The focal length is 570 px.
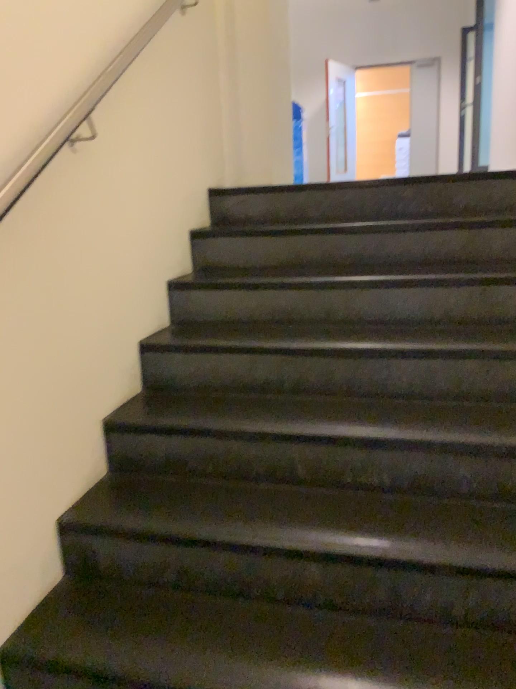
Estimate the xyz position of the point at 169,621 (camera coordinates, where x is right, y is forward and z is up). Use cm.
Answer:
(-20, 133, -66)

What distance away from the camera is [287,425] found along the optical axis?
1615 millimetres

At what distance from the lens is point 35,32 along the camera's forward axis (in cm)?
138

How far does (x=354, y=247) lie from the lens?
2.16m

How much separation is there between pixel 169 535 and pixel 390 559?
1.72ft

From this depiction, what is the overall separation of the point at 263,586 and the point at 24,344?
795 mm

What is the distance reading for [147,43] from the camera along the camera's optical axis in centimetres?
193

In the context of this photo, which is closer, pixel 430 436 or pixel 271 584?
pixel 271 584

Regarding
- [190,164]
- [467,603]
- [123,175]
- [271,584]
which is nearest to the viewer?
[467,603]

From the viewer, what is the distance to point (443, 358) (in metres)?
1.68

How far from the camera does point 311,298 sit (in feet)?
6.52

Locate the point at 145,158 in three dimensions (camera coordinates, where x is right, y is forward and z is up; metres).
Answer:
(-0.38, 1.97, 0.61)

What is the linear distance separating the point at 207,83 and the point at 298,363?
4.94 ft

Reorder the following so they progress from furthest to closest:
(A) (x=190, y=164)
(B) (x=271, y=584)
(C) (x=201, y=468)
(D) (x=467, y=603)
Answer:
1. (A) (x=190, y=164)
2. (C) (x=201, y=468)
3. (B) (x=271, y=584)
4. (D) (x=467, y=603)

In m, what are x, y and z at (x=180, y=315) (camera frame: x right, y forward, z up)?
(-0.28, 2.09, 0.08)

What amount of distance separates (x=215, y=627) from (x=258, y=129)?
7.03 ft

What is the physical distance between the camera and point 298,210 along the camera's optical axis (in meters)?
2.44

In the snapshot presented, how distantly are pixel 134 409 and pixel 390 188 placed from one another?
1378 mm

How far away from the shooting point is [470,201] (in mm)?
2242

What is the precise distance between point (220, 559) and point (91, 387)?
0.62 meters

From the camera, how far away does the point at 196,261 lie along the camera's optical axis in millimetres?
2322

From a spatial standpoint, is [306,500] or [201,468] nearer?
[306,500]

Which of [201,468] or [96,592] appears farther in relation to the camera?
[201,468]
